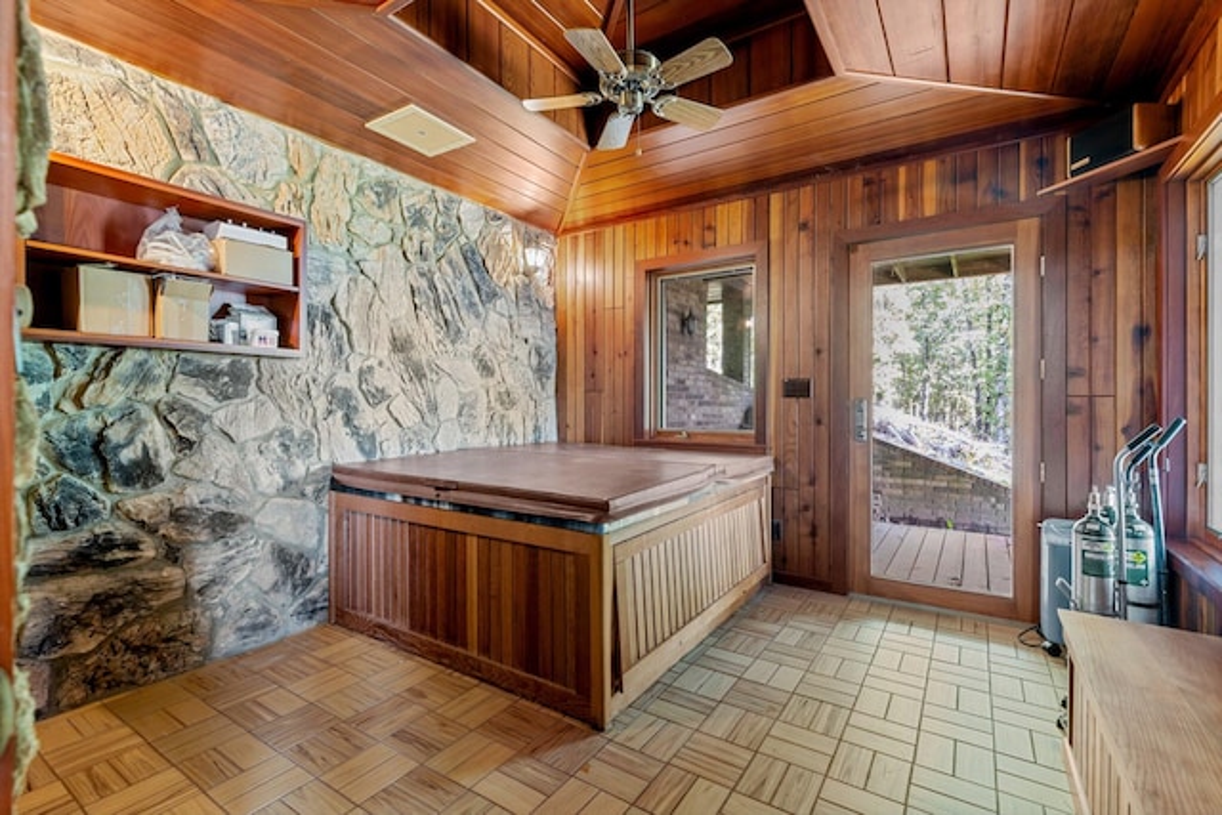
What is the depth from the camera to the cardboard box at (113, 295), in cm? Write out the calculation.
Edges: (63, 300), (151, 300)
Physical size across the view ≈ 33.2 cm
Size in pixels = 151 - 63 = 88 px
Focal length ≈ 550 px
Depth = focal length × physical size / size in pixels = 550 × 33.2 / 88 = 207.5 cm
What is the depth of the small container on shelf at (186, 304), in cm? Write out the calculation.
Edges: (183, 277), (183, 340)
Physical size across the view ≈ 26.0 cm
Size in pixels = 340 - 277 = 63 px
Depth = focal length × physical size / size in pixels = 550 × 26.0 / 63 = 227.0 cm
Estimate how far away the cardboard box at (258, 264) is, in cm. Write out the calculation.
Edges: (213, 255), (294, 269)
Physical size across the view ≈ 37.1 cm
Size in pixels = √((294 - 213)² + (269 - 255)²) = 82 px
Depth = focal length × physical size / size in pixels = 550 × 37.1 / 82 = 248.8 cm
